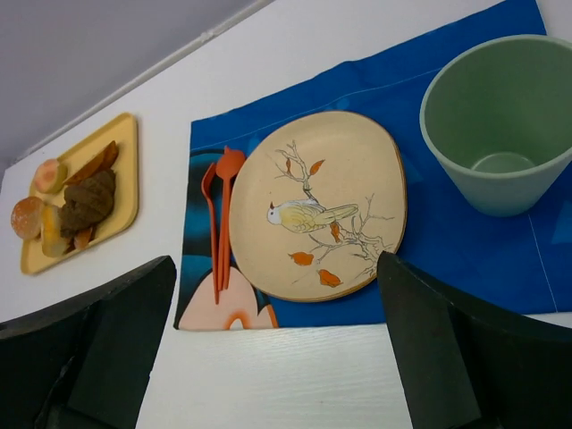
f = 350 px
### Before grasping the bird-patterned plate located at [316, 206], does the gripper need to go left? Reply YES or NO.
NO

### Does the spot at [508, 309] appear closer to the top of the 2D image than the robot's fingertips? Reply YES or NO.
NO.

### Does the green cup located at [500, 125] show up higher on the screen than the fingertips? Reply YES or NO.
YES.

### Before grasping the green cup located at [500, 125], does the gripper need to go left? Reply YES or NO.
NO

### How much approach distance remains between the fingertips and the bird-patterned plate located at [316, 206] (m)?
0.166 metres forward.

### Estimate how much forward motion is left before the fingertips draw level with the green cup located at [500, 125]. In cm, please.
Still 14.3 centimetres.

